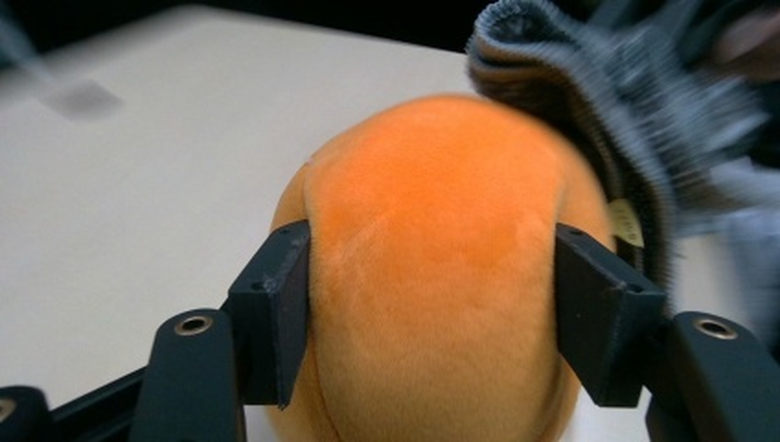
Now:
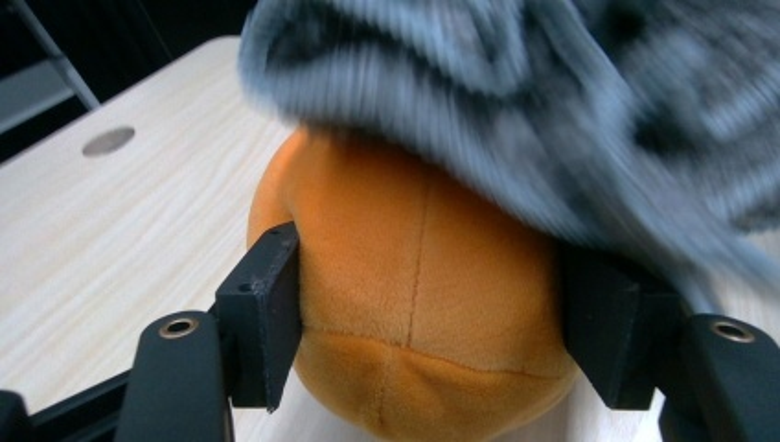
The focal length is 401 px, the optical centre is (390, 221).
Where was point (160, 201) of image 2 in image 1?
[156, 171]
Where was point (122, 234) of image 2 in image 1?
[115, 200]
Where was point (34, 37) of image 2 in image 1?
out of view
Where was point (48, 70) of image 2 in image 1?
out of view
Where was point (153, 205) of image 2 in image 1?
[148, 174]
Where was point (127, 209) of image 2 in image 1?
[120, 175]
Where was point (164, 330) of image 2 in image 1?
on the gripper
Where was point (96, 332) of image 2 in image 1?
[94, 292]
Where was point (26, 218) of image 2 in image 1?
out of view
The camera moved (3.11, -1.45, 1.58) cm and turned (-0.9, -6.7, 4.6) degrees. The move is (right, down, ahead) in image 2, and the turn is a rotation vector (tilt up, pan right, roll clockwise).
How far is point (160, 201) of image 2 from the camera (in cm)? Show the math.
Match in image 1: (156, 171)
Lens distortion: small
With the camera's turn undone = (156, 171) rotated by (0.9, 6.7, -4.6) degrees = (212, 184)
Parallax in x = 212 - 160 = 52 px
Pixels from centre = 212 - 390 = -178 px
Depth = (focal length * move right - pixels from centre * move ahead) / parallax = (401 * 3.11 - (-178) * 1.58) / 52 = (1247.11 - (-281.24)) / 52 = 1528.35 / 52 = 29.4 cm
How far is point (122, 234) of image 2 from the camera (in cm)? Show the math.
Match in image 1: (115, 200)
Lens distortion: small
With the camera's turn undone = (115, 200) rotated by (0.9, 6.7, -4.6) degrees = (178, 214)
Parallax in x = 178 - 122 = 56 px
Pixels from centre = 178 - 390 = -212 px
Depth = (focal length * move right - pixels from centre * move ahead) / parallax = (401 * 3.11 - (-212) * 1.58) / 56 = (1247.11 - (-334.96)) / 56 = 1582.07 / 56 = 28.3 cm
